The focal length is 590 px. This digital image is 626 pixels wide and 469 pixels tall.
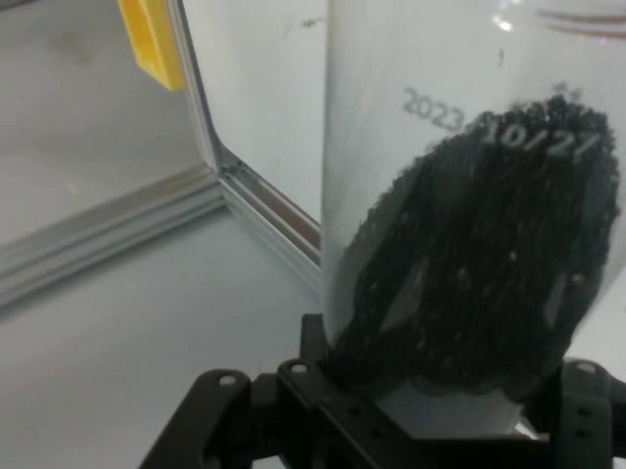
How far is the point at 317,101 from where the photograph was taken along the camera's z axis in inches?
20.18

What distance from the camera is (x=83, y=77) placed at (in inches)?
50.70

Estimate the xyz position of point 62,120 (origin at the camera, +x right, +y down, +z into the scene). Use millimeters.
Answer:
(-493, -223, 1171)

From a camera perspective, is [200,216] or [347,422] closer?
[347,422]

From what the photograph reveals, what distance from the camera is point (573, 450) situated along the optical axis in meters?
0.100

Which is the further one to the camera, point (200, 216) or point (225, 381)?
point (200, 216)

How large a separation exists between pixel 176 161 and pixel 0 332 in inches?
17.91

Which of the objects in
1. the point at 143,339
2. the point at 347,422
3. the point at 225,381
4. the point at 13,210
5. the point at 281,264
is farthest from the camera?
the point at 13,210

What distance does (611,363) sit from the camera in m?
0.351

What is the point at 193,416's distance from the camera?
0.113 m

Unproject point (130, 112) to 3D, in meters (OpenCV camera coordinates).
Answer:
(-0.372, -0.247, 1.212)

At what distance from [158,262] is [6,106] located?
22.70 inches

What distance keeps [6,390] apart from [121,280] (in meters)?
0.201

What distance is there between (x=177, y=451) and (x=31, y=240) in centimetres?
81.2

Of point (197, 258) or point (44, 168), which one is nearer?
point (197, 258)

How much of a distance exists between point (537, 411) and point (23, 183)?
1.058 metres

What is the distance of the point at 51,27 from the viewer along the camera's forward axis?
1424 mm

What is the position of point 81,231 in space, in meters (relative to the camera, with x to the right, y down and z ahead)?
(-0.329, -0.004, 0.846)

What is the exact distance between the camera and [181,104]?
4.089ft

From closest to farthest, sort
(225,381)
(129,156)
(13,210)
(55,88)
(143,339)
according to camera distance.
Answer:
(225,381)
(143,339)
(13,210)
(129,156)
(55,88)

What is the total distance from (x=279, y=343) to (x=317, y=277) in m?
0.104

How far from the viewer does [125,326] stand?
2.556 feet

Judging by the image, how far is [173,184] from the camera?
933 mm
